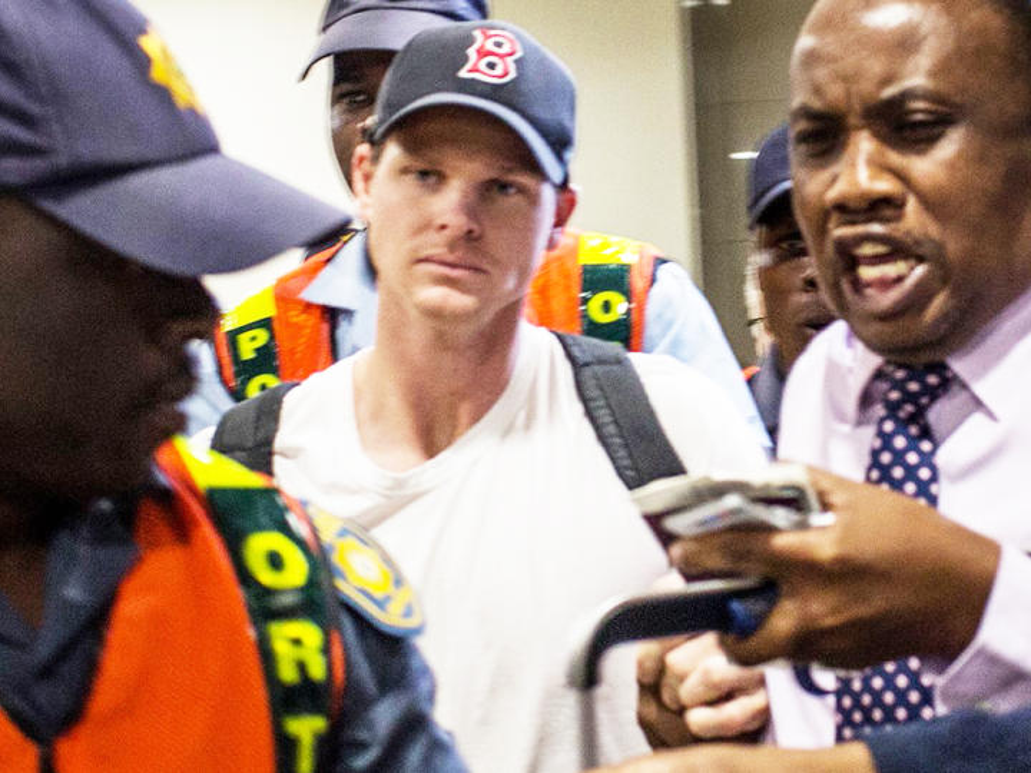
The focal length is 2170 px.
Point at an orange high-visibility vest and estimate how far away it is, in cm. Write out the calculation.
Pixel: (553, 302)
Endpoints: (214, 345), (652, 276)
Size in the image = √((652 − 214)² + (345 − 276)²) = 443 px
Real size ≈ 43.5 cm
Depth = focal length × real size / size in the image = 2170 × 43.5 / 443 = 213.1 cm
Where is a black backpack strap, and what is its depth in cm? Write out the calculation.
Pixel: (620, 411)
Endpoints: (577, 335), (657, 478)
Size in the image = √((657 − 577)² + (478 − 335)²) = 164 px
Real size ≈ 13.6 cm
Depth = focal length × real size / size in the image = 2170 × 13.6 / 164 = 180.0 cm
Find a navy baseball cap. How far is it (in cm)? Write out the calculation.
Pixel: (486, 86)
Endpoints: (391, 62), (576, 112)
Size in the image = √((576 − 391)² + (112 − 62)²) = 192 px
Real size ≈ 16.6 cm
Depth = focal length × real size / size in the image = 2170 × 16.6 / 192 = 187.6 cm
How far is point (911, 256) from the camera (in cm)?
136.9
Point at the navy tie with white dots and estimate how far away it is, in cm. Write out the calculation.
Pixel: (921, 483)
Endpoints: (875, 729), (918, 365)
Size in the image = √((918 − 875)² + (729 − 365)²) = 367 px
Real size ≈ 23.6 cm
Depth = focal length × real size / size in the image = 2170 × 23.6 / 367 = 139.5 cm
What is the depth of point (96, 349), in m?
1.310
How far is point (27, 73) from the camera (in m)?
1.281
